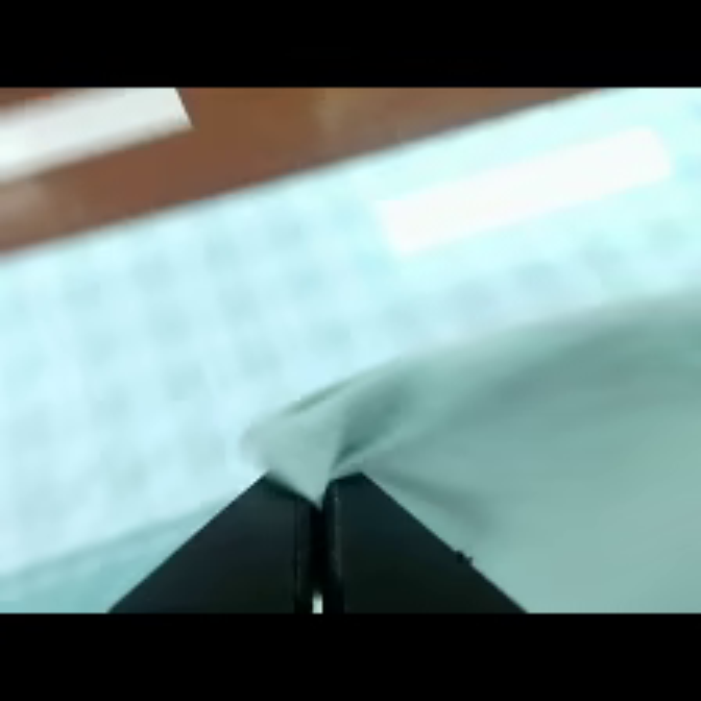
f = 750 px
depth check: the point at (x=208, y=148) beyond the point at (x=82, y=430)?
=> yes
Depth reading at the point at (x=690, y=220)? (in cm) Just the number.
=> 82.8
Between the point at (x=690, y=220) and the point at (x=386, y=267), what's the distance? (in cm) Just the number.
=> 33.9
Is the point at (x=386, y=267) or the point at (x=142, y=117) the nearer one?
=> point at (x=386, y=267)
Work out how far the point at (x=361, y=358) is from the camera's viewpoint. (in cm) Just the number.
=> 76.8
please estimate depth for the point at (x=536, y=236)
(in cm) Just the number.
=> 83.1
